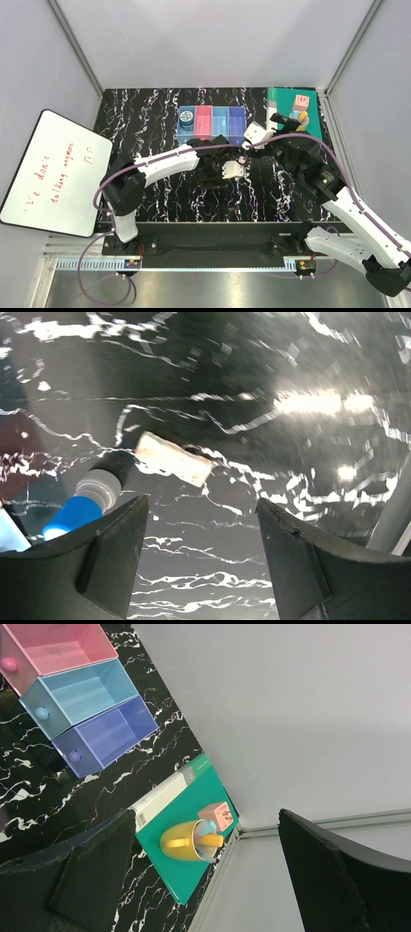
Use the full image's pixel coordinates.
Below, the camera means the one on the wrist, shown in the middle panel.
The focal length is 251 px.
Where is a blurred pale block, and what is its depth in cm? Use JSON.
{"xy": [173, 459], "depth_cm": 18.4}
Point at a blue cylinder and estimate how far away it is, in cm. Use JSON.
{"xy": [82, 502], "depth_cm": 17.6}
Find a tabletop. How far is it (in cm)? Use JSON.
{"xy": [288, 363], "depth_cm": 15.1}
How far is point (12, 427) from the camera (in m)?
0.19
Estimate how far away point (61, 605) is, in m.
0.06
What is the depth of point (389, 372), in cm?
14.9
